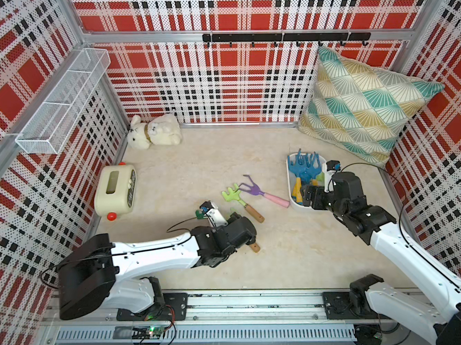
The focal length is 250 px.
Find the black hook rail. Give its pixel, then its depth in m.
(342, 37), 0.906 m
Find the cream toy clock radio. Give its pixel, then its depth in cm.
(115, 188), 90.0 cm
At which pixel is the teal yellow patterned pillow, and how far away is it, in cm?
(357, 109), 93.6 cm
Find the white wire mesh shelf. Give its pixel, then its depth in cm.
(46, 131), 69.9 cm
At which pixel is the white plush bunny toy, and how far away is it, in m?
(165, 129), 1.067 m
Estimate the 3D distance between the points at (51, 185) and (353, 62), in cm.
109.7
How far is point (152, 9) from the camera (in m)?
0.859
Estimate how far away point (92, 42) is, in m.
0.926
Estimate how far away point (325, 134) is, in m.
1.094
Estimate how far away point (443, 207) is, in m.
0.821
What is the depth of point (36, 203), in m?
0.717
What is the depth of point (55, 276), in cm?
78.9
